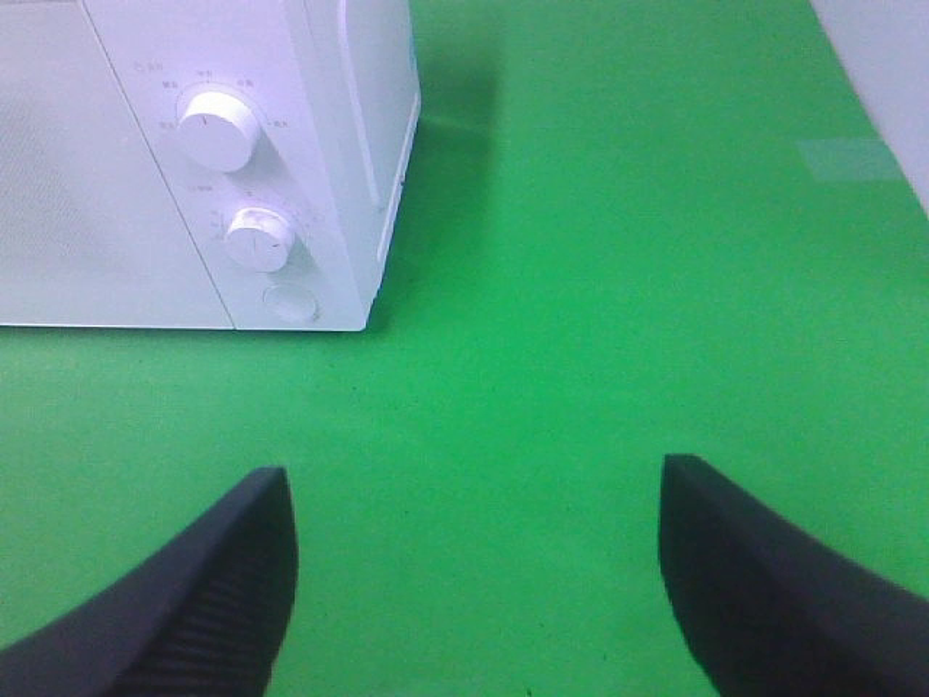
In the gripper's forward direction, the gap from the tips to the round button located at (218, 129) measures 273 millimetres.
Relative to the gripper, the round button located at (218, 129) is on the left.
